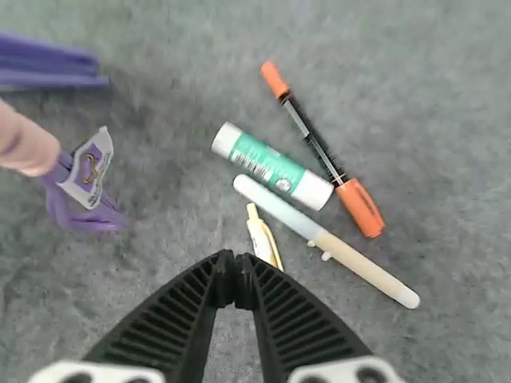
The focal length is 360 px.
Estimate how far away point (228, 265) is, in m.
0.119
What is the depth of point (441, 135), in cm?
26.5
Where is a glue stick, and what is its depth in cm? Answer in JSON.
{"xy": [271, 167], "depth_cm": 22.6}
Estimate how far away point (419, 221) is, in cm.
24.9
